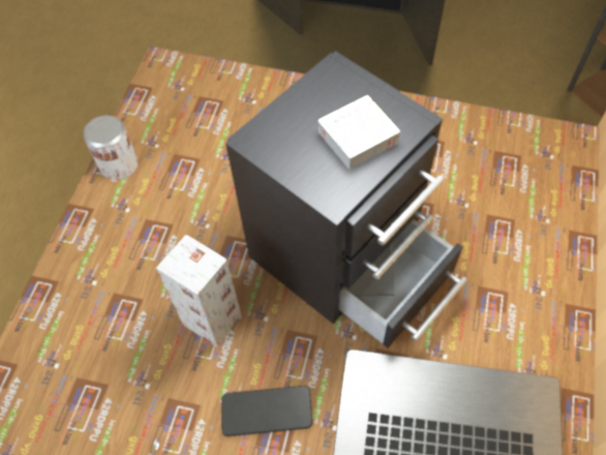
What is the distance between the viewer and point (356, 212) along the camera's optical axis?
2.877ft

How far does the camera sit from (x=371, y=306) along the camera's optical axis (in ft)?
3.707

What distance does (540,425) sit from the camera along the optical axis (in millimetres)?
1020

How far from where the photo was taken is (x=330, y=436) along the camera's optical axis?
3.395 ft

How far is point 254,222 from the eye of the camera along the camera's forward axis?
41.68 inches

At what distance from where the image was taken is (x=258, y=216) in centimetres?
103.0

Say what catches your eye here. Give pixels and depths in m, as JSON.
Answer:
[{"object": "phone", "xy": [266, 411], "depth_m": 1.051}, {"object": "box", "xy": [201, 290], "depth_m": 0.942}]

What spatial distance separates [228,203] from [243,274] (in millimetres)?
158

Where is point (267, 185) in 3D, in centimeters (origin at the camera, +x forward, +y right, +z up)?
(92.1, -5.0, 5.8)

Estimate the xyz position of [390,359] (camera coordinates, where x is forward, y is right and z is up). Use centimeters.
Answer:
(108.5, 14.6, -22.0)

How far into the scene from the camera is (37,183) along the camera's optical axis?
83.81 inches

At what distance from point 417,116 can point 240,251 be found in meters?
0.441

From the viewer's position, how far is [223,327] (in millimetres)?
1095

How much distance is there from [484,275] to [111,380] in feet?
2.194

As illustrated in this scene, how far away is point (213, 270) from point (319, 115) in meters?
0.270
